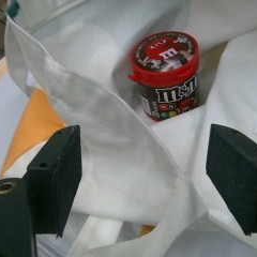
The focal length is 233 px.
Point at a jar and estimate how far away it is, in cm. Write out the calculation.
Position in the image: (166, 75)
Endpoints: (129, 76), (197, 76)
Span in the image = 197 - 129 = 68 px
Real span ≈ 6.4 cm
Depth = focal length × real span / span in the image = 233 × 6.4 / 68 = 21.9 cm
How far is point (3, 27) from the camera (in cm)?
152.6
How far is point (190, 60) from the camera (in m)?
0.202
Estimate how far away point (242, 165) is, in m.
0.077
